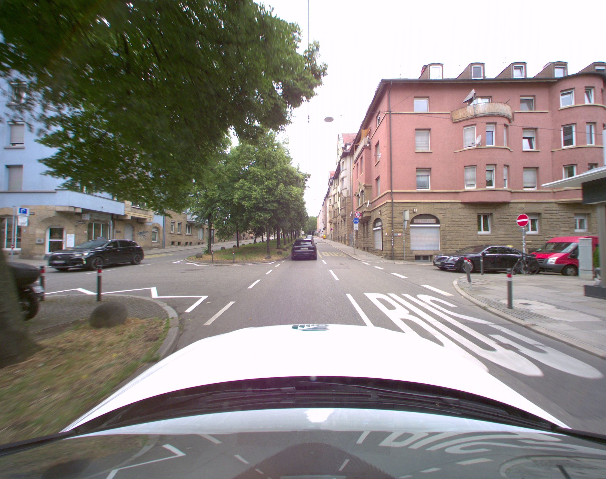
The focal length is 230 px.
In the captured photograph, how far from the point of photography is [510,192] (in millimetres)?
17914

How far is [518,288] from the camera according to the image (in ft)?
22.6

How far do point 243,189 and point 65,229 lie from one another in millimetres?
14317

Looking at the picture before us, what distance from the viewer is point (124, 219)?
22626 millimetres

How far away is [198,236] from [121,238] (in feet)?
55.4

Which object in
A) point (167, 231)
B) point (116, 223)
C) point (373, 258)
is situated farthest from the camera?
point (167, 231)

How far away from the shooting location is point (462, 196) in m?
18.3

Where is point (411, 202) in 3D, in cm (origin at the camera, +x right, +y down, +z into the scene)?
(846, -282, 1839)

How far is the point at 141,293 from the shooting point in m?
6.62

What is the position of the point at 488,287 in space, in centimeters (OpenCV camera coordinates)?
(566, 153, 707)

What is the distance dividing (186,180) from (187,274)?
6.85m

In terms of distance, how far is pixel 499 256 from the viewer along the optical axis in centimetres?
1148

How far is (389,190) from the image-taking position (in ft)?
60.3

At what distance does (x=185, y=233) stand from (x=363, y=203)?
2646cm

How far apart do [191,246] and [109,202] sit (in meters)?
16.5

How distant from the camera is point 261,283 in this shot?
7868 mm

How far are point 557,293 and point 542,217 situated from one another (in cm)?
1765

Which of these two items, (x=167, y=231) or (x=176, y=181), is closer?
(x=176, y=181)

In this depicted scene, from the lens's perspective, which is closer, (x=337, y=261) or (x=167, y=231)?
(x=337, y=261)

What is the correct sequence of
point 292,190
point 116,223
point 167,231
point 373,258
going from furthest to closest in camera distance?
point 167,231 → point 116,223 → point 373,258 → point 292,190

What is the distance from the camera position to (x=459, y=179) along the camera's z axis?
18.4 metres

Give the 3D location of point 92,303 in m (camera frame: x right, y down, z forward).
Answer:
(-5.10, 1.52, 5.38)

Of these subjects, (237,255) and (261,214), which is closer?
(261,214)
